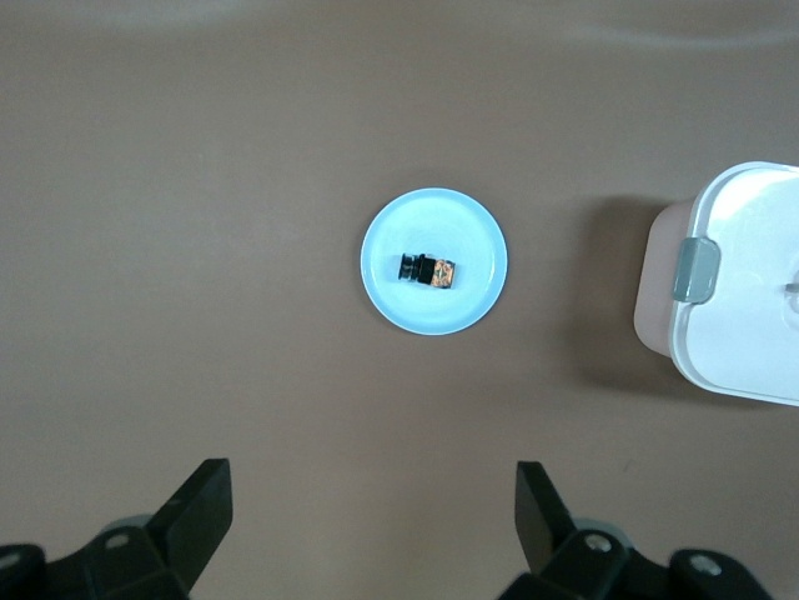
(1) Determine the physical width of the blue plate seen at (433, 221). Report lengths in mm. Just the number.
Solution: 186
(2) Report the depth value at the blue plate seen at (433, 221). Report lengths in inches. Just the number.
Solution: 24.6
